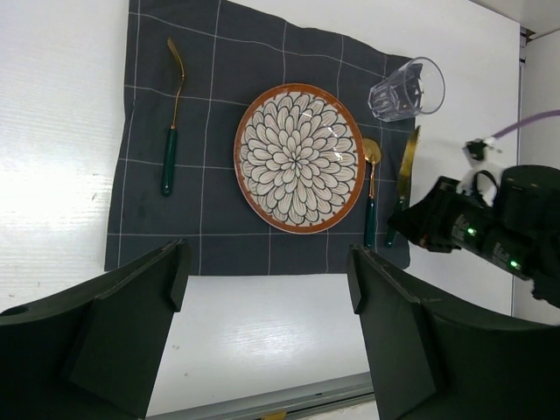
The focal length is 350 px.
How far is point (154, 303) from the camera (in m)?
0.119
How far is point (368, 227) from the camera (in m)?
0.561
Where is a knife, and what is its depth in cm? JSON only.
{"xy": [403, 183], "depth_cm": 58.5}
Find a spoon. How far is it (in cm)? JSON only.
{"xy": [372, 150], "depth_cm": 56.0}
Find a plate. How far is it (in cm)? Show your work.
Pixel: (298, 150)
Endpoints: (300, 84), (300, 233)
Size in the image = 233 - 84 = 149 px
Physical size ≈ 20.6 cm
Depth = focal length · physical size / size in the image = 350 · 20.6 / 149 = 48.4 cm
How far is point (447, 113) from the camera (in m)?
0.649
